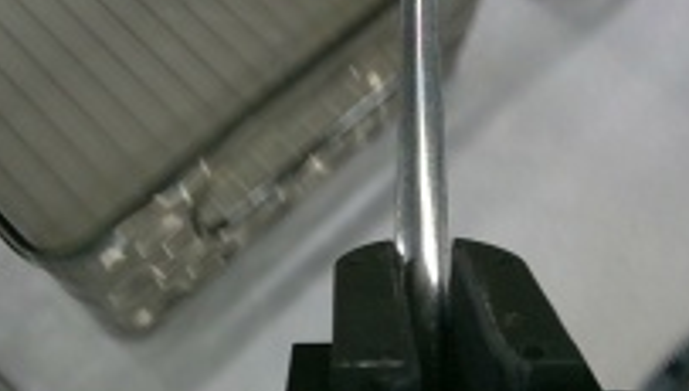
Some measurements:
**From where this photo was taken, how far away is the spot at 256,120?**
16.4 centimetres.

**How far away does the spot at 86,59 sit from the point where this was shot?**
25.0 centimetres.

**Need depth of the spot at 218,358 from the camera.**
21.4 centimetres.

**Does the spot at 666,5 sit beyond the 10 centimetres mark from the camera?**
Yes.

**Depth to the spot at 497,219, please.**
24.0 centimetres.

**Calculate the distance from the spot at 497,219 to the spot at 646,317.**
5.7 centimetres.

